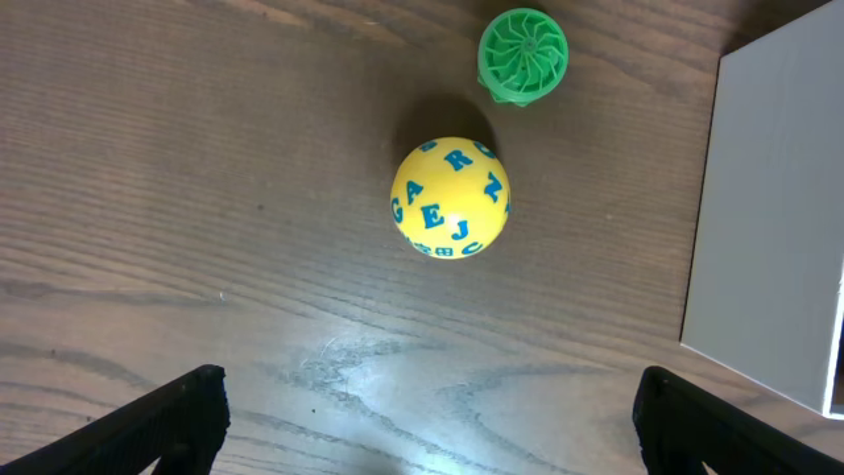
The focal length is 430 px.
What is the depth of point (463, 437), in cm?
28.1
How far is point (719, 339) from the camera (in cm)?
24.1
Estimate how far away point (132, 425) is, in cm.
6.7
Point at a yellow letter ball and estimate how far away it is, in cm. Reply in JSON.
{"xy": [449, 198], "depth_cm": 20.8}
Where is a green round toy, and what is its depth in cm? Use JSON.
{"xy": [522, 54], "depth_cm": 24.2}
